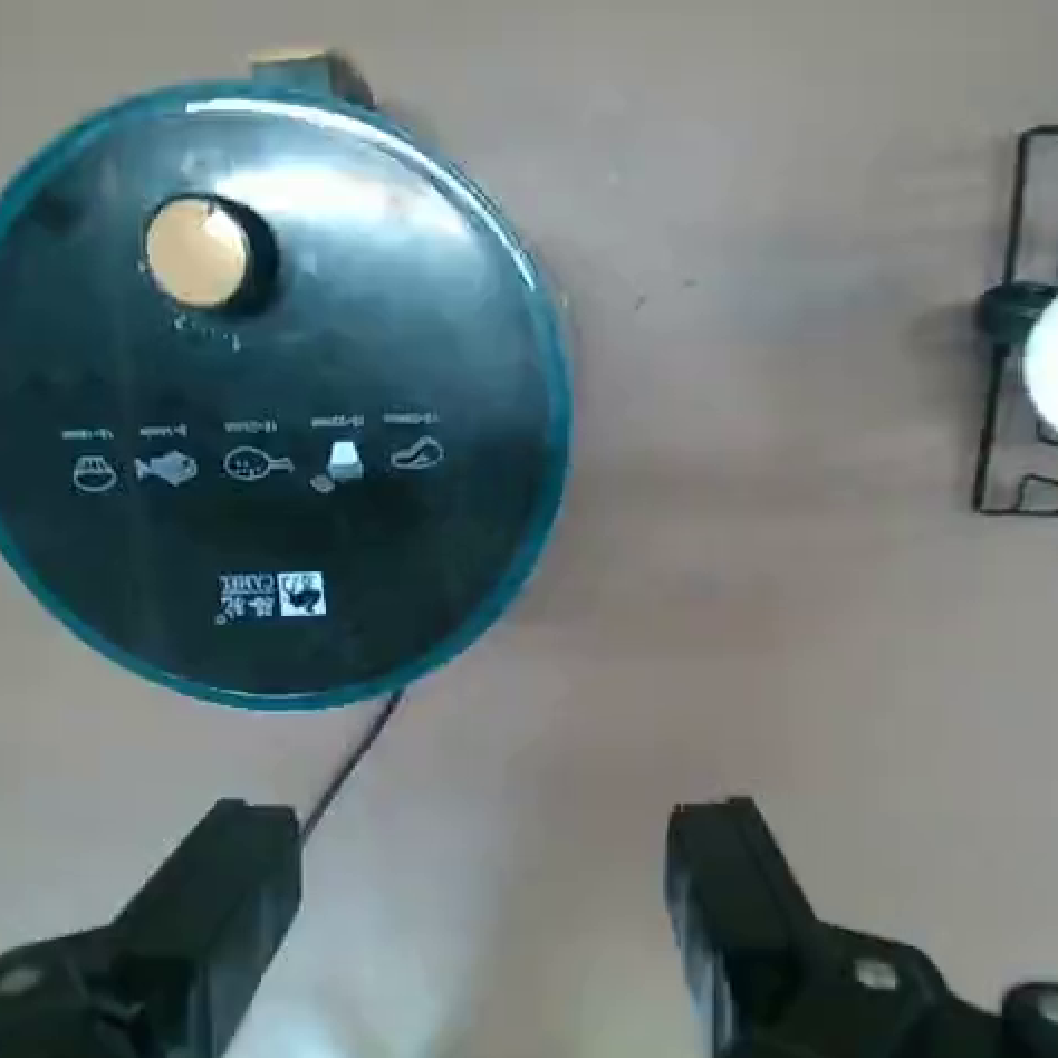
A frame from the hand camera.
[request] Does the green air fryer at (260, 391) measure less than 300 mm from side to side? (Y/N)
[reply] Y.
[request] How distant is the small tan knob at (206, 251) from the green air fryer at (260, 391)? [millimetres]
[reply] About 47 mm.
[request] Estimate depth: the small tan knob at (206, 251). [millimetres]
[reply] About 253 mm.
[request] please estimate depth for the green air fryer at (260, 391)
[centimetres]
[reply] About 28.3 cm.
